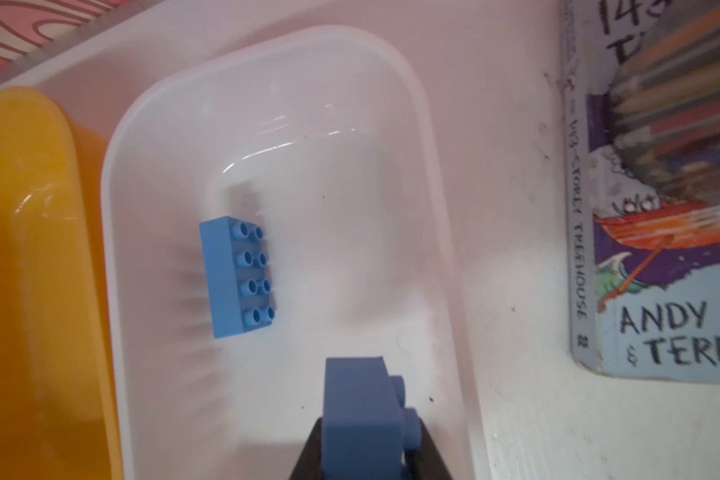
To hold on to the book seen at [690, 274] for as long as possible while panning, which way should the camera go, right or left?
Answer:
Right
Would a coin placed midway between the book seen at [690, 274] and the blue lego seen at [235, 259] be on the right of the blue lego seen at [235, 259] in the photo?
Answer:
Yes
